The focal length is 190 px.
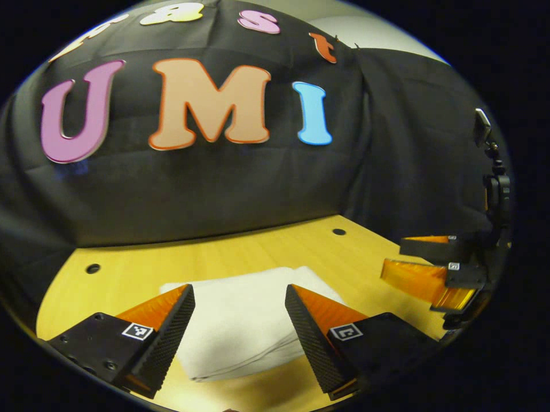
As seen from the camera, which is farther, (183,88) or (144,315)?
(183,88)

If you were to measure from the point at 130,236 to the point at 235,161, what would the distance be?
0.428 metres

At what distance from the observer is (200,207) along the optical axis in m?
0.513

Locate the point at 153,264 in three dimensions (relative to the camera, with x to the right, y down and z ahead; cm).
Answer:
(-35.0, 20.0, 42.8)

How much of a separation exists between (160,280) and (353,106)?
43.31 inches

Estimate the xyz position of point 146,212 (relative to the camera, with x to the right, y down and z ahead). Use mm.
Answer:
(-366, 21, 431)

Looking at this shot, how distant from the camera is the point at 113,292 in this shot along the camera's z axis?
10.73 inches

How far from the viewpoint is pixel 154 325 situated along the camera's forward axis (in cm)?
6.4

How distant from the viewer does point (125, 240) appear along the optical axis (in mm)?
428

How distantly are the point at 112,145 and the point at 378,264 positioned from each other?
2.719ft

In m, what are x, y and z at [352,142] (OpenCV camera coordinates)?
(0.391, -0.345, 0.794)

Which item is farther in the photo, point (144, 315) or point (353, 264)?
point (353, 264)

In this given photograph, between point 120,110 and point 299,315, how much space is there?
0.539 m

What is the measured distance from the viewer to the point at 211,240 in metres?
0.591

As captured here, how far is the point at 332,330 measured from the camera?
7.2 cm

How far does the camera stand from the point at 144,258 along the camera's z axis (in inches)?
17.41

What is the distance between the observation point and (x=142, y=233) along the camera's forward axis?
452mm

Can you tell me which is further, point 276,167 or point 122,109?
point 276,167

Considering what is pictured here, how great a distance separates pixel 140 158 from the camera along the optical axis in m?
0.354

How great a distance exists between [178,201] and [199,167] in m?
0.128

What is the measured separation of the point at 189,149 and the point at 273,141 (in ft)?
0.844

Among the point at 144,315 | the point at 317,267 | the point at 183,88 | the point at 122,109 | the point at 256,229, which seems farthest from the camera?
the point at 256,229

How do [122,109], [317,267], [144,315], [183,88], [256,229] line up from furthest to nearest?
[256,229] → [317,267] → [183,88] → [122,109] → [144,315]
